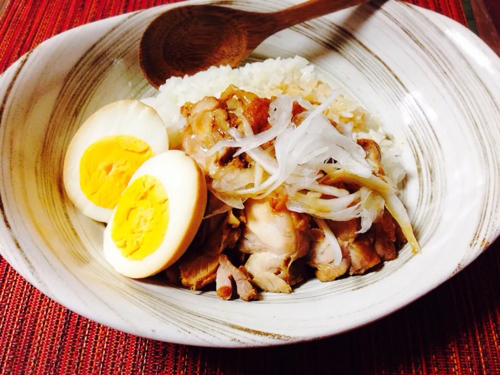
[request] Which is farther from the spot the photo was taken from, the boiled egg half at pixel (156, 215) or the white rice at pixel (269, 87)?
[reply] the white rice
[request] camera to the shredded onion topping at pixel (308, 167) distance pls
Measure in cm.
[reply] ~21.0 cm
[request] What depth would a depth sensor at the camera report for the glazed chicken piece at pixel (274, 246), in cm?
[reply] ~20.9 cm
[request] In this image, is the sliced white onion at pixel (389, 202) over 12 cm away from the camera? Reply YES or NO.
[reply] YES
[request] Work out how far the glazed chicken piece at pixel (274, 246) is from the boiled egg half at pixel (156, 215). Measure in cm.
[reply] ~4.7 cm
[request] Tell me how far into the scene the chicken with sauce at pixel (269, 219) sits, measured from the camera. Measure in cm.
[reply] ~21.0 cm
